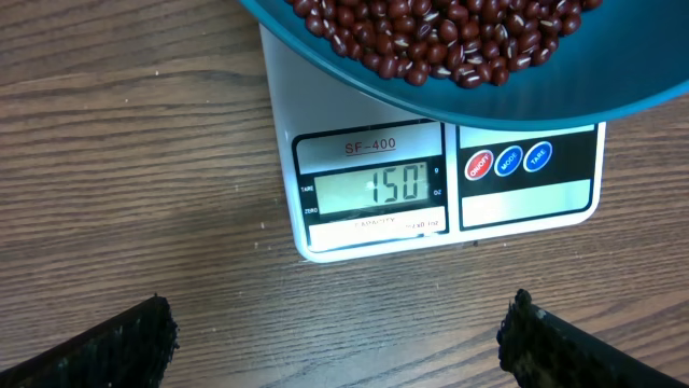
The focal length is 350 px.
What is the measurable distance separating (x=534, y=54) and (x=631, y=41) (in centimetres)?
2.8

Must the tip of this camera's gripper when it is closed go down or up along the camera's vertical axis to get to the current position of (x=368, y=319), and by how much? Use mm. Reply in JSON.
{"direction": "down", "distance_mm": 34}

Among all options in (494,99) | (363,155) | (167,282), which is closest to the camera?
(494,99)

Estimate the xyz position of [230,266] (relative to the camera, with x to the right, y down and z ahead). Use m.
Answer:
(-0.059, 0.037, 0.180)

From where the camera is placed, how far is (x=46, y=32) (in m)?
0.158

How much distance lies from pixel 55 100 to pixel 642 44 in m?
0.230

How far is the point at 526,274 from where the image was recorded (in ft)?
0.633

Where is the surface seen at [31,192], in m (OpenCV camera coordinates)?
(-0.152, -0.001, 0.167)

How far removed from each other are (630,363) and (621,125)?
0.556ft

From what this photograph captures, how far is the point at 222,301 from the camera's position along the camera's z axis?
0.598 ft

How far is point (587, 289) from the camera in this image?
197mm

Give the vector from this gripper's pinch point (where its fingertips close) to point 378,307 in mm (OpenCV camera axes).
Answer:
(19, 27, 94)

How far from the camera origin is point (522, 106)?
9.6 centimetres

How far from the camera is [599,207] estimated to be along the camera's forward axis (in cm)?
19.0

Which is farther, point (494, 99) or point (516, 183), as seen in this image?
point (516, 183)

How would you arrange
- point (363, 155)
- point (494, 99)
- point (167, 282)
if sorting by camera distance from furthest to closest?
point (167, 282), point (363, 155), point (494, 99)

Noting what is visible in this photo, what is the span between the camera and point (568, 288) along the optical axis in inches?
7.73

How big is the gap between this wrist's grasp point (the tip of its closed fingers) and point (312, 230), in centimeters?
7.2

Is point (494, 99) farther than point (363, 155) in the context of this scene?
No

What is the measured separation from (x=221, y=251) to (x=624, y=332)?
0.770ft

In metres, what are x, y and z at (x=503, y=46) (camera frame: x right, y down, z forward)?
(0.057, -0.054, 0.126)

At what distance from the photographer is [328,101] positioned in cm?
15.1

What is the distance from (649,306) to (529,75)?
17.4cm

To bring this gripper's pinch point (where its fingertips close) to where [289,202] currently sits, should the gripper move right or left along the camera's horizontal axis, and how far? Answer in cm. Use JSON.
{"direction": "left", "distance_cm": 2.5}

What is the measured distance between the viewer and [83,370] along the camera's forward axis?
0.065 metres

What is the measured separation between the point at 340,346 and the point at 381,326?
0.082 ft

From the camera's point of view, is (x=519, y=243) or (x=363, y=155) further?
(x=519, y=243)
